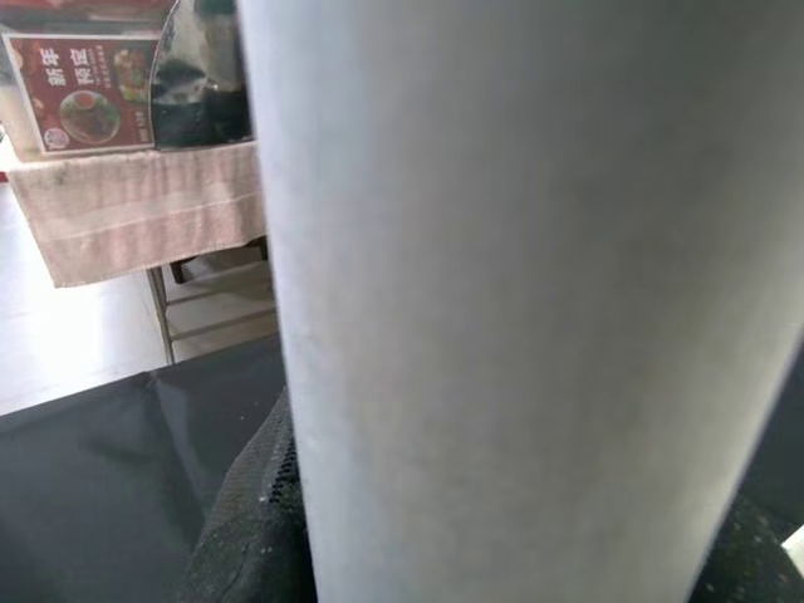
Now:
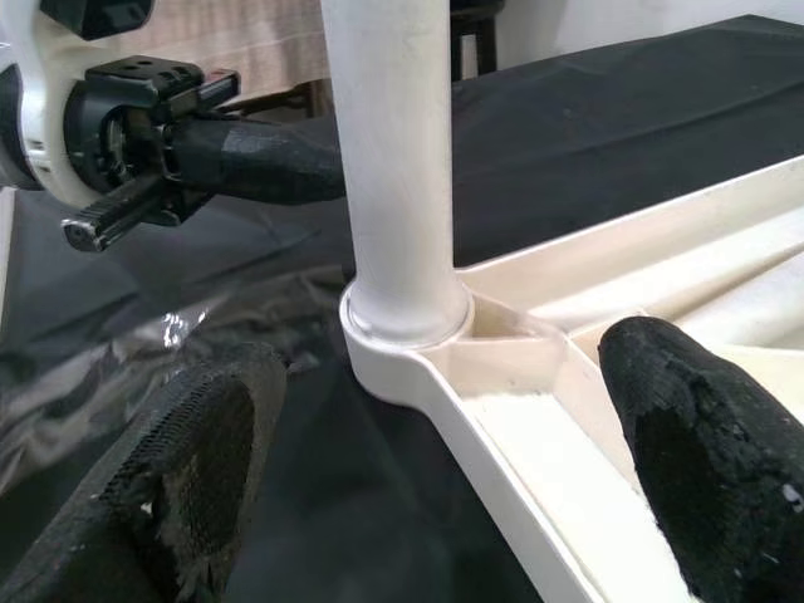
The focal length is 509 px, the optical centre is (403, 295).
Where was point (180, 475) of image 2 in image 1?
on the gripper
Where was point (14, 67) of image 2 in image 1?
out of view
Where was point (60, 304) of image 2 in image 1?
out of view
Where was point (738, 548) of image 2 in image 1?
on the gripper
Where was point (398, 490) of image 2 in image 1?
out of view
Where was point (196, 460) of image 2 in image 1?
on the gripper
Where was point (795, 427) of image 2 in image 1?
on the gripper
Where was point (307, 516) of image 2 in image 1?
out of view
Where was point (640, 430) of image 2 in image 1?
on the gripper
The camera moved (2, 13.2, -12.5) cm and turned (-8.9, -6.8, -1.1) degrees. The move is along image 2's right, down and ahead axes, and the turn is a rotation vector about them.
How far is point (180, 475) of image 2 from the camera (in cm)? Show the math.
Same point in image 1: it moves with the camera, so can't triangulate
Depth by eye ≈ 6.5 cm
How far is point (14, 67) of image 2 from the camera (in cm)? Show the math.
Same point in image 1: out of view, so can't triangulate
Depth by eye ≈ 18.9 cm
